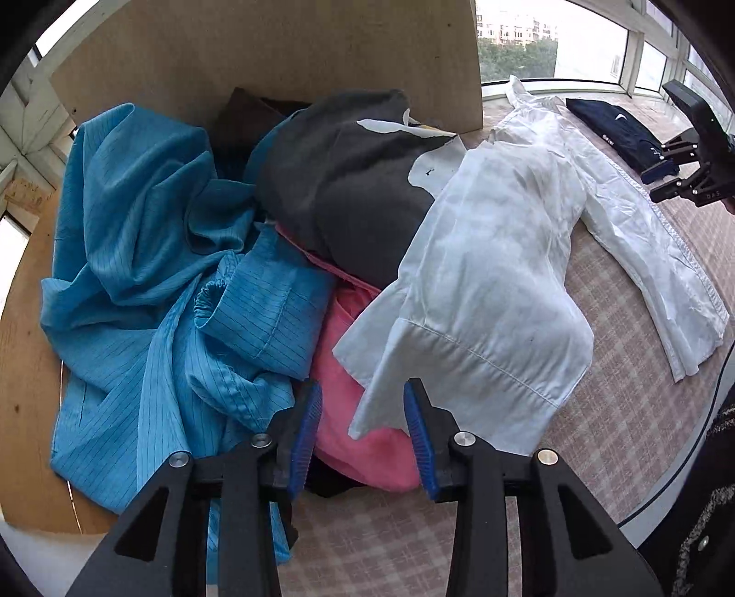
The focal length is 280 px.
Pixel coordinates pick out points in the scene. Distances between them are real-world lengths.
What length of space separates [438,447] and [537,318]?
0.092 metres

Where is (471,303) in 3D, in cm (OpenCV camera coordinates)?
(5.3, -0.3, 13.2)

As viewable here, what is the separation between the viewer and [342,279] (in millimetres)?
211

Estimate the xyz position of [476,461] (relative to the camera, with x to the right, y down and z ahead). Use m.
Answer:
(0.030, 0.040, 0.064)

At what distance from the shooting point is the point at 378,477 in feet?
0.510

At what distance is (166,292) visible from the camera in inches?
7.76

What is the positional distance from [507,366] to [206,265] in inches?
9.13

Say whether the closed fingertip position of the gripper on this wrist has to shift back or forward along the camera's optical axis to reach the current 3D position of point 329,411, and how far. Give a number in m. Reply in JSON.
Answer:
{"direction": "forward", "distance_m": 0.043}

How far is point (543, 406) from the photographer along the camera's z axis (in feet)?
0.410

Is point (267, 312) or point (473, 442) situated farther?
point (267, 312)

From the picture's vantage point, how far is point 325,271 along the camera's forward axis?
0.207 meters

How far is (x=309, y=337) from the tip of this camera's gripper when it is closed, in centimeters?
6.0

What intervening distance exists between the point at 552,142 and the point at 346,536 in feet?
2.019

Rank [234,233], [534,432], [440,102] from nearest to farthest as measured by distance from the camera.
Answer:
[534,432] < [234,233] < [440,102]

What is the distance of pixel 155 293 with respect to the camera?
0.635 feet

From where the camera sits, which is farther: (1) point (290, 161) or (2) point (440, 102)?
(2) point (440, 102)

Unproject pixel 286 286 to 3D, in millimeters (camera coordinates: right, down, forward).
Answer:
(-50, -15, 179)

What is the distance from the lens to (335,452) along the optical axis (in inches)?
6.54

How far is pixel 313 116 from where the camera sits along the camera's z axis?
20.2 centimetres

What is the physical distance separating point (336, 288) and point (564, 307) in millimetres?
156

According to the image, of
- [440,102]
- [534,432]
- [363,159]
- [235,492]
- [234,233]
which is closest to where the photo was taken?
[235,492]

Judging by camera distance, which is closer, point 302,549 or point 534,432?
point 534,432

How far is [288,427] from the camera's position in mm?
82

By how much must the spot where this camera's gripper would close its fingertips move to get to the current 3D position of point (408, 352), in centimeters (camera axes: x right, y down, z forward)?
(2.2, -1.4, 0.8)

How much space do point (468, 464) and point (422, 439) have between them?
0.018 meters

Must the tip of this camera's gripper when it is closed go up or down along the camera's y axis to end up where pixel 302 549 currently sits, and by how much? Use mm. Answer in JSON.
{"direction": "down", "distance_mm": 192}

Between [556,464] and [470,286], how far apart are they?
0.093 meters
